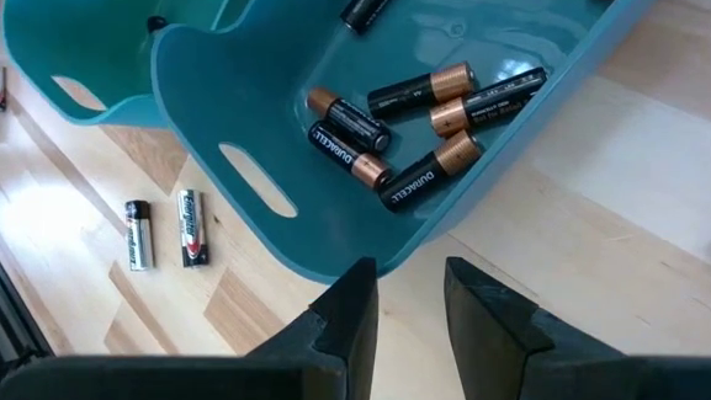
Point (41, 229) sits 37 cm from the camera.
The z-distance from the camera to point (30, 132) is 39 cm.
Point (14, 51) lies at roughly 23 cm from the camera.
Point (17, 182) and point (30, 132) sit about 5 cm from each other.
